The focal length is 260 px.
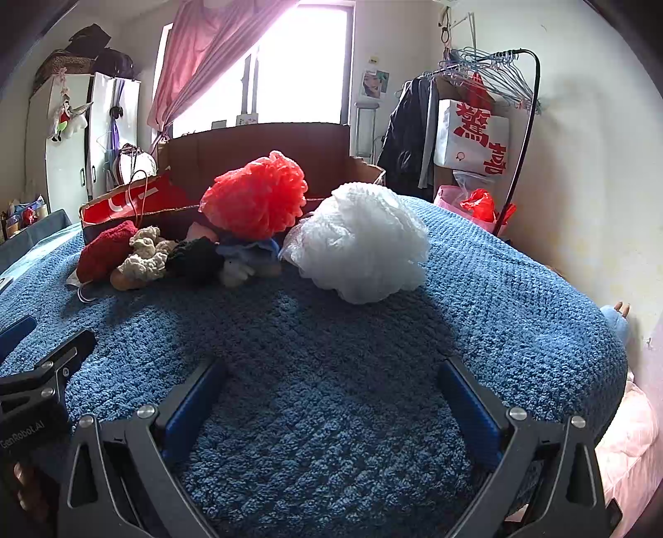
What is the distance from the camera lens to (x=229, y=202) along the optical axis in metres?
0.139

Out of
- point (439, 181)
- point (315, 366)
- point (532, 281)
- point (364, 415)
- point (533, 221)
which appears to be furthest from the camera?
point (439, 181)

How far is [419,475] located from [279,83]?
7.446 ft

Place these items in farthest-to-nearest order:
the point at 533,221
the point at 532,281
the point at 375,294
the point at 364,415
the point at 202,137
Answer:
the point at 533,221
the point at 202,137
the point at 532,281
the point at 375,294
the point at 364,415

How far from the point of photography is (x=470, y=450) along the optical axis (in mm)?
69

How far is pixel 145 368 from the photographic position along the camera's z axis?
0.094m

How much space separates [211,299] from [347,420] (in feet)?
0.368

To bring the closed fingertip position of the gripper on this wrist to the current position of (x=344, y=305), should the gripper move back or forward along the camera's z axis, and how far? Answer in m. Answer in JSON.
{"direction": "forward", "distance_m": 0.023}

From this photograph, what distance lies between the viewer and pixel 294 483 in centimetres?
6.3

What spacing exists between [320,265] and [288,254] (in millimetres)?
38

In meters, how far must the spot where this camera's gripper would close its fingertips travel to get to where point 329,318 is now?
0.022

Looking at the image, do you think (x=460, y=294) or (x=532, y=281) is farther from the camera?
(x=532, y=281)

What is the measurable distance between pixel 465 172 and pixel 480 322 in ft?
3.178

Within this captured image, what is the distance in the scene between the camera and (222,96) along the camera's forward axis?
148.8 centimetres

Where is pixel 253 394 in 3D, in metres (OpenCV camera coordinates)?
(-0.032, 0.043, 0.093)

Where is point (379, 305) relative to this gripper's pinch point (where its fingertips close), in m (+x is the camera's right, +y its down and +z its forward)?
(0.027, -0.026, 0.023)

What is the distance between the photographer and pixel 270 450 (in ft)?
0.236

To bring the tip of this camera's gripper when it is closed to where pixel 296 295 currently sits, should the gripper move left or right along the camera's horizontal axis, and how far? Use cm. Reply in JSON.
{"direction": "left", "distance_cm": 2.3}

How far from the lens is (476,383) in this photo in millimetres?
81

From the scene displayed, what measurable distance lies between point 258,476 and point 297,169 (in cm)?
15.9

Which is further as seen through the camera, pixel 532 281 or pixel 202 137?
pixel 202 137

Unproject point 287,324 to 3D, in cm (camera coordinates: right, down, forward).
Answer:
(-2.4, 1.9, 13.3)

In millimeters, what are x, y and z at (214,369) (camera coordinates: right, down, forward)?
(-48, 33, 92)

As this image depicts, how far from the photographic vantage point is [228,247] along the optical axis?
6.07 inches

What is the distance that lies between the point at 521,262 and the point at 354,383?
244 mm

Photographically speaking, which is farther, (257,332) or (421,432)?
(257,332)

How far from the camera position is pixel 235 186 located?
134 mm
